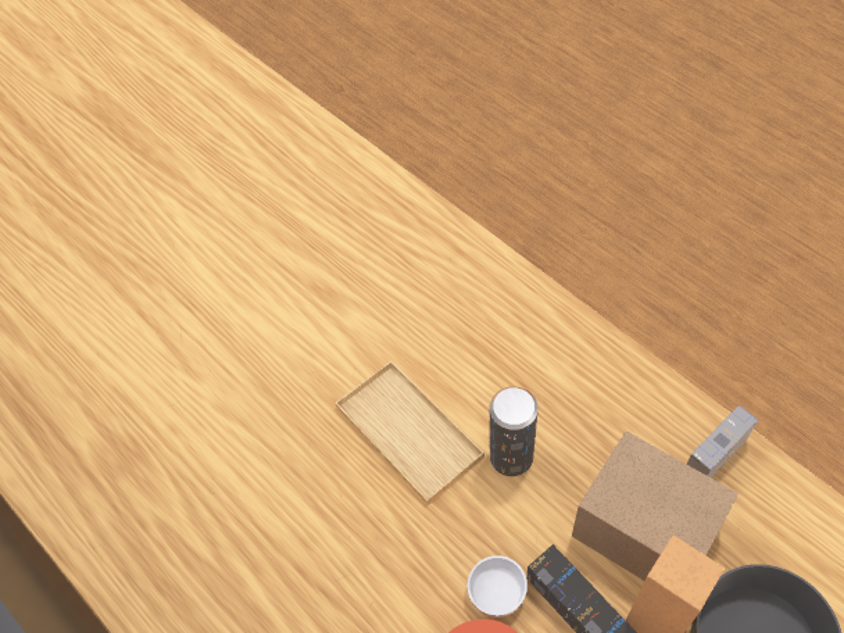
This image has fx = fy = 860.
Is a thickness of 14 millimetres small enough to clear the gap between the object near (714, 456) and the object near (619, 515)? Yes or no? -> yes
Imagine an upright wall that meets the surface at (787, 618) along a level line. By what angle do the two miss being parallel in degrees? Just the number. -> 90
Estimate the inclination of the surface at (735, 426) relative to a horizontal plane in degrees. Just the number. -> 0
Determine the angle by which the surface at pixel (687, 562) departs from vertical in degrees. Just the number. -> 90
